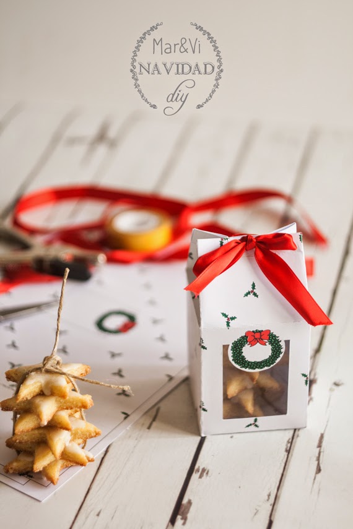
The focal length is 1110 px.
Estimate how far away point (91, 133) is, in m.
1.026
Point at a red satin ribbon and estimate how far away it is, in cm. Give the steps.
Position in the image: (152, 202)
Endpoints: (13, 217), (308, 217)
Size in pixels = 308 - 13 = 295 px
True size ≈ 23.7 cm
Distance from the camera = focal length * true size / size in pixels = 1110 * 23.7 / 295 = 89.2 cm
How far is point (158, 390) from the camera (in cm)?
67.9
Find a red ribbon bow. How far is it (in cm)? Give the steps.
Position in the image: (265, 265)
Endpoints: (209, 252), (331, 322)
Size in pixels = sqrt((331 - 209)^2 + (322 - 252)^2) = 141 px
True size ≈ 7.7 cm
Distance from the camera = focal length * true size / size in pixels = 1110 * 7.7 / 141 = 60.6 cm
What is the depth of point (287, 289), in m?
0.608
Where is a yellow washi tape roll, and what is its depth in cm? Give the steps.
Position in the image: (139, 229)
Endpoints: (106, 231), (171, 228)
Size in pixels = sqrt((171 - 106)^2 + (231 - 228)^2) = 65 px
True size ≈ 5.0 cm
Distance from the camera = focal length * true size / size in pixels = 1110 * 5.0 / 65 = 85.4 cm
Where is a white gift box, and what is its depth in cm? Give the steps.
Position in the image: (246, 344)
Endpoints: (239, 238), (254, 429)
Size in pixels = sqrt((254 - 239)^2 + (429 - 238)^2) = 192 px
True size ≈ 10.7 cm
Distance from the camera = focal length * true size / size in pixels = 1110 * 10.7 / 192 = 61.9 cm
